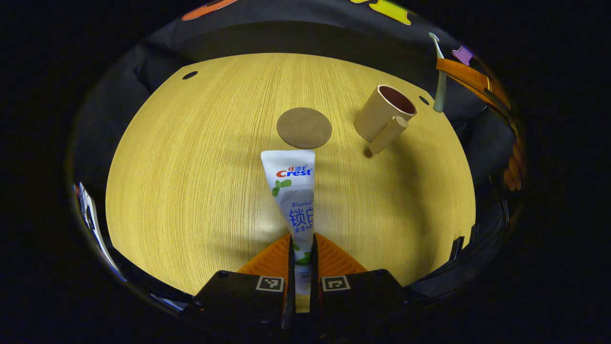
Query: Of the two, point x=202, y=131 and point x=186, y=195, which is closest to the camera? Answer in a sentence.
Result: Point x=186, y=195 is closer.
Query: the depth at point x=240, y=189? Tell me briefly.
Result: 7.5 in or so.
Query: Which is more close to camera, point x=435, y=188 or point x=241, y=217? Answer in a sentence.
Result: Pretty sure it's point x=241, y=217.
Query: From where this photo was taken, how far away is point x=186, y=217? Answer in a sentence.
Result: It's roughly 6.5 in from the lens.
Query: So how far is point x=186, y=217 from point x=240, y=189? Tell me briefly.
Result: Somewhere around 3.9 in.
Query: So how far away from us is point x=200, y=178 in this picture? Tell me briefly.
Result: 7.3 in from the camera.
